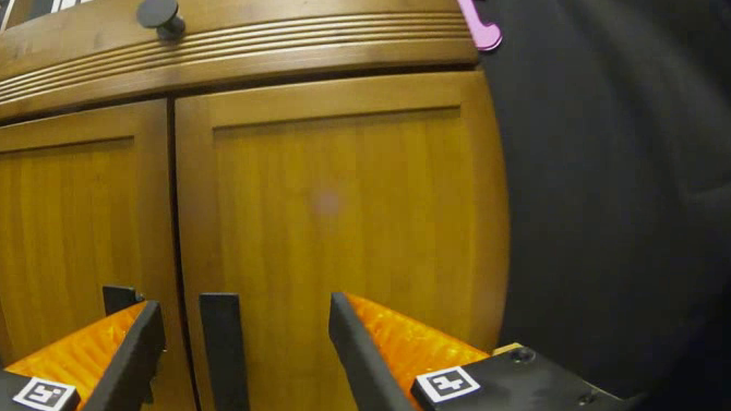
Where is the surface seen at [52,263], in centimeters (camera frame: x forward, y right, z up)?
(23.4, -28.8, -8.1)

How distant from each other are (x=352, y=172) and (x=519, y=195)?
64.4 cm

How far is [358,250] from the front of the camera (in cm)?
27.8

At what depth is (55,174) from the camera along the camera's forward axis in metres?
0.232

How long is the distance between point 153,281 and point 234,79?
0.702 ft

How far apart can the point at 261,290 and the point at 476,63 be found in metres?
0.294

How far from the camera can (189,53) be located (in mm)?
252

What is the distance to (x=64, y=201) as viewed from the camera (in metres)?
0.236

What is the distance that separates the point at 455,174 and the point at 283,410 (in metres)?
0.282

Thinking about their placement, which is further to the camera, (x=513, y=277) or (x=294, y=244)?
(x=513, y=277)

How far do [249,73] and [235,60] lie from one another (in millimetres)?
20

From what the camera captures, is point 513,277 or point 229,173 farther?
point 513,277

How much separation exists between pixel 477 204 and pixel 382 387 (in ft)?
0.731

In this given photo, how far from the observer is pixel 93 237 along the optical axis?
0.796 feet

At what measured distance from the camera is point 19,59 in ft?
0.699

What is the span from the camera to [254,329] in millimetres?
269

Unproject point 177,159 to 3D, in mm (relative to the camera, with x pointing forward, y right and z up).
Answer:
(255, -154, 41)

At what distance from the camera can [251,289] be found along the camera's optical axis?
0.268 m

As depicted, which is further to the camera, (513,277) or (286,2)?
(513,277)

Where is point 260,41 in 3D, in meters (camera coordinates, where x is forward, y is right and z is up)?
(0.262, -0.083, 0.161)

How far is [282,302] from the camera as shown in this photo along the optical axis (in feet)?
0.892
